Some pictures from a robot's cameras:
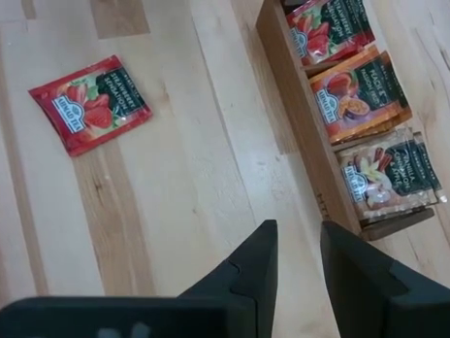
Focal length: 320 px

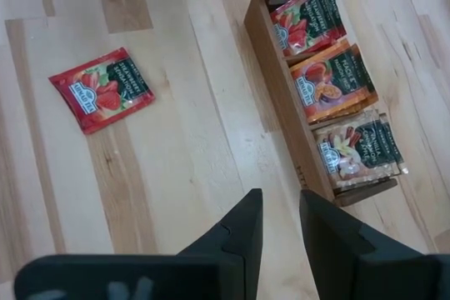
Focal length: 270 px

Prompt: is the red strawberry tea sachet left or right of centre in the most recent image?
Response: left

